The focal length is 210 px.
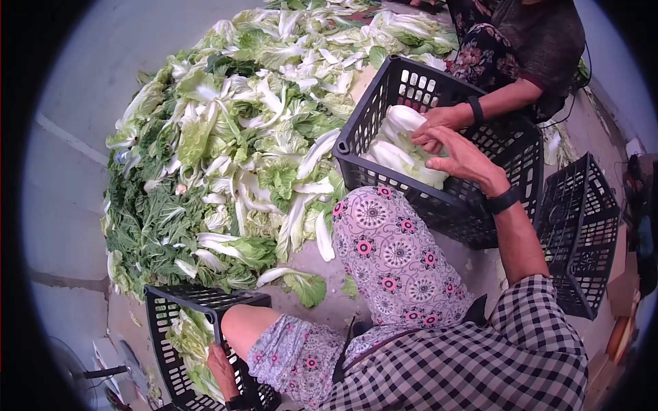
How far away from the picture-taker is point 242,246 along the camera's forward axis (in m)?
0.572

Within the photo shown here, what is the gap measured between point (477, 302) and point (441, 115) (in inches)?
15.64

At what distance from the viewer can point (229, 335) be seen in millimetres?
317

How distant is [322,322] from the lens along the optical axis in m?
0.602

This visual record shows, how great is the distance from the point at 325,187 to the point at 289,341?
0.451 metres

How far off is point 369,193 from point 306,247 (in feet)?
1.367

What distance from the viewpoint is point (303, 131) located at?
2.021ft

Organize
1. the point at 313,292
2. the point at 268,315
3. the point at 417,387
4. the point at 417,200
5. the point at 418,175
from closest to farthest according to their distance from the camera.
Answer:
the point at 417,387 → the point at 268,315 → the point at 417,200 → the point at 418,175 → the point at 313,292

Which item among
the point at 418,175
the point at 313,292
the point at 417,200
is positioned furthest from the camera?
the point at 313,292

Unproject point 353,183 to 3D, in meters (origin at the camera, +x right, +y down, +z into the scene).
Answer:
(0.018, -0.070, 0.551)

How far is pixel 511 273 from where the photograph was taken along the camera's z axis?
10.13 inches

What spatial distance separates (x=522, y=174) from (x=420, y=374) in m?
0.551

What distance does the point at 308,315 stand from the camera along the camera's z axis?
0.602m

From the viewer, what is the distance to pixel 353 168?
0.465m

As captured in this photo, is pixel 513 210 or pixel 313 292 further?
pixel 313 292

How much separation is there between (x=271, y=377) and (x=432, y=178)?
1.919ft

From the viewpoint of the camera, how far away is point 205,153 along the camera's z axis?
54.4 cm

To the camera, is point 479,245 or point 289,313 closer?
point 479,245

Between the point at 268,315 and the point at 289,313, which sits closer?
the point at 268,315

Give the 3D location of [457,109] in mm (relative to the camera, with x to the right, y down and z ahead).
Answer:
(248, -223, 385)

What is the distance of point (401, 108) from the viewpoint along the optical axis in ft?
1.539

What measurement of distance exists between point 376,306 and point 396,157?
365 millimetres

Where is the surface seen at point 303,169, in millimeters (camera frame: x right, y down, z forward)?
(-133, -125, 629)
